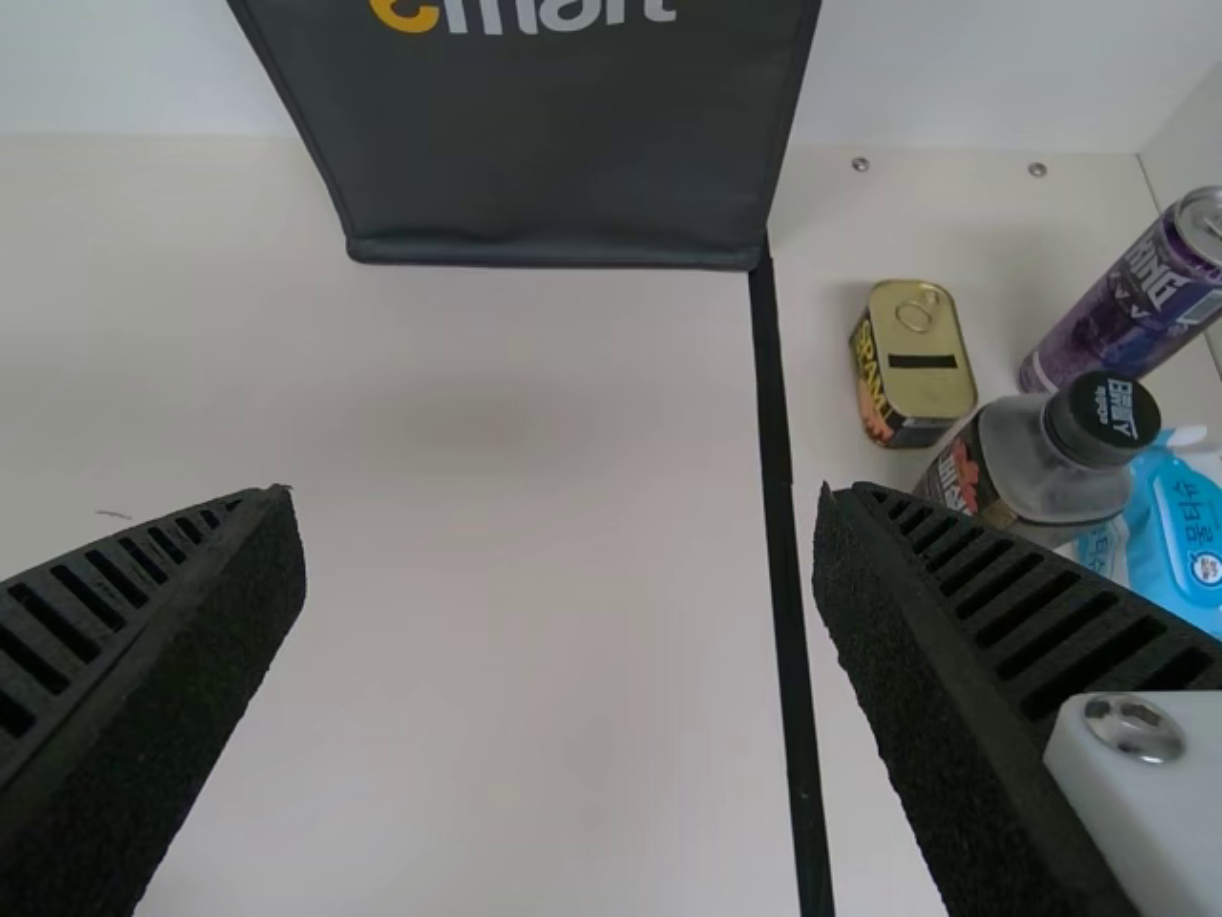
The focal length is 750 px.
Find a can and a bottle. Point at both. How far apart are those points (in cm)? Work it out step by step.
Can: pixel (1156, 300), depth ≈ 40.0 cm
Bottle: pixel (1037, 467), depth ≈ 34.5 cm
Offset across the image ≈ 13.1 cm
Depth offset = 40.0 - 34.5 = 5.5 cm
Distance = sqrt(offset across the image^2 + depth offset^2) = sqrt(13.1^2 + 5.5^2) = 14.2 cm
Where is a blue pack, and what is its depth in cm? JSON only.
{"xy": [1159, 549], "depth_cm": 37.6}
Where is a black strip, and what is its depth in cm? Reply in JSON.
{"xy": [766, 329], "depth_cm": 52.2}
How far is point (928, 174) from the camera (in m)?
0.59
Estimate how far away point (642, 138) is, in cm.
44.4
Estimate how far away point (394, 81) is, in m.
0.41
